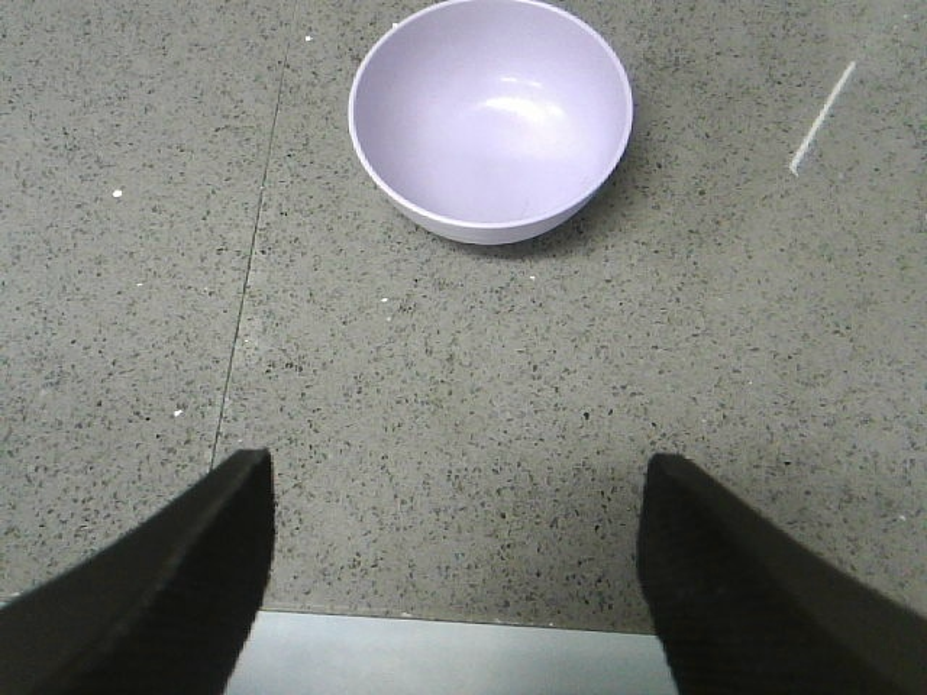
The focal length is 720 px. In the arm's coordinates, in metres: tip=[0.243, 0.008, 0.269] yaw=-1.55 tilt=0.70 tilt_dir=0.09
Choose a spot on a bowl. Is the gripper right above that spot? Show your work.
Bowl: at (490, 107)
Where the gripper would land: (480, 547)
Error right in the image ≈ 0.004 m
Error up in the image ≈ 0.228 m
Image right, in the arm's axes = (cos(yaw), sin(yaw)) = (cos(-1.55), sin(-1.55)) = (0.021, -1.000)
Image up, in the arm's axes = (-sin(yaw), cos(yaw)) = (1.000, 0.021)
Move = error right · image right + error up · image up = 0.004 · (0.021, -1.000) + 0.228 · (1.000, 0.021) = (0.228, 0.001) m
Goal = tip + move = (0.243, 0.008) + (0.228, 0.001) = (0.471, 0.009) m
Length of the move = √(0.228² + 0.001²) = 0.228 m
Lined up (within 0.02 m)? 0.228 ≥ 0.02, so no
